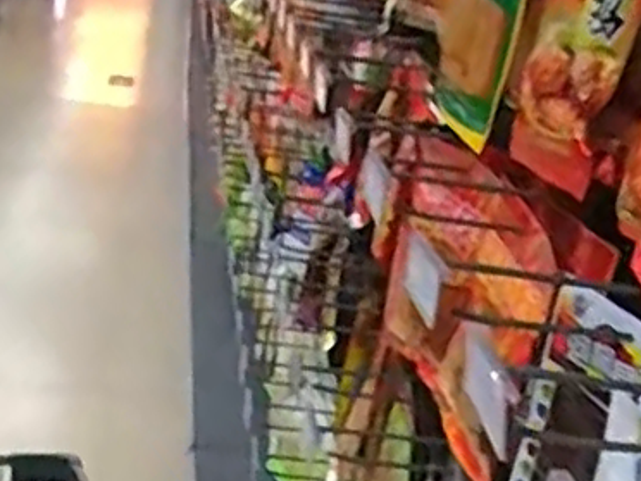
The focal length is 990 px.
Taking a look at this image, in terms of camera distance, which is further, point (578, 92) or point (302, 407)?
point (302, 407)

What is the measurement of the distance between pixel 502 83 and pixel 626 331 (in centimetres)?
29.5

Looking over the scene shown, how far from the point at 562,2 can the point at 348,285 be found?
101.0 centimetres

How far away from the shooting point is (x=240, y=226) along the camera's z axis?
2.681 meters

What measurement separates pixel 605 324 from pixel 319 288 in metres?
1.108

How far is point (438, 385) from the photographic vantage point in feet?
3.672

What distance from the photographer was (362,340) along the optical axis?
4.831 feet

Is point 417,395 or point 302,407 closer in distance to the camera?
point 417,395

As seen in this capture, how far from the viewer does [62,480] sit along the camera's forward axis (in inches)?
47.91

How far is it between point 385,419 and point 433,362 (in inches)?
10.33

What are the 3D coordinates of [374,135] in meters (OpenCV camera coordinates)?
(0.086, -0.169, 1.610)

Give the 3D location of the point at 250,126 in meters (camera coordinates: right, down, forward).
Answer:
(-0.196, -0.318, 2.784)

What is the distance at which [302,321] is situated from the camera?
1934 mm

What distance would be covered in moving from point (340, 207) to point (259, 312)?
0.517 metres

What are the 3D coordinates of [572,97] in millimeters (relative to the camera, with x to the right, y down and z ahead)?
(200, -113, 807)

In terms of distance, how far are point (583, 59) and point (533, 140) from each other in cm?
10.4

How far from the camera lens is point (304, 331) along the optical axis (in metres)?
1.978

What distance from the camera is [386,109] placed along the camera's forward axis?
1.584m

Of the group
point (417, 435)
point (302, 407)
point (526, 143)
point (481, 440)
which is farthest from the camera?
point (302, 407)

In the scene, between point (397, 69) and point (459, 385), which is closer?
point (459, 385)

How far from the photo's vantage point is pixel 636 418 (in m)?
0.638

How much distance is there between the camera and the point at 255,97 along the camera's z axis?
2.808 m

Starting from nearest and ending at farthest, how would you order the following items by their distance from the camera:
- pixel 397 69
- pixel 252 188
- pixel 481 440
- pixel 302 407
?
pixel 481 440
pixel 397 69
pixel 302 407
pixel 252 188
